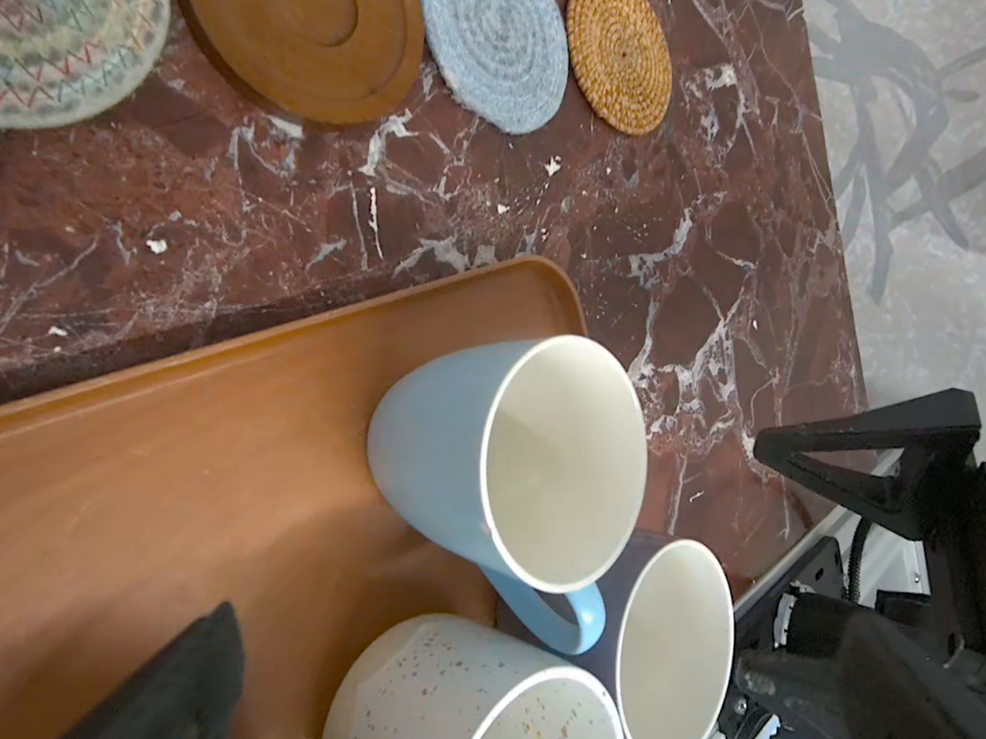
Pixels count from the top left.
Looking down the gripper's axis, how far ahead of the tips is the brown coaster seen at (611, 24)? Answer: 40 cm
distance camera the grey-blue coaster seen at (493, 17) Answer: 36 cm
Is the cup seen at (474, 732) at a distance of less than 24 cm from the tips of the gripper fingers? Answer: yes
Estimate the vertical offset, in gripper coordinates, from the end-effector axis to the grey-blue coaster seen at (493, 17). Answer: 6 cm up
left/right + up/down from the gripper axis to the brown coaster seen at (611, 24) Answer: 6 cm right and 5 cm up
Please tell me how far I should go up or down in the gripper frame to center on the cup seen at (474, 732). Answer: 12 cm down
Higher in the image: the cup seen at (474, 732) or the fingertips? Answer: the fingertips
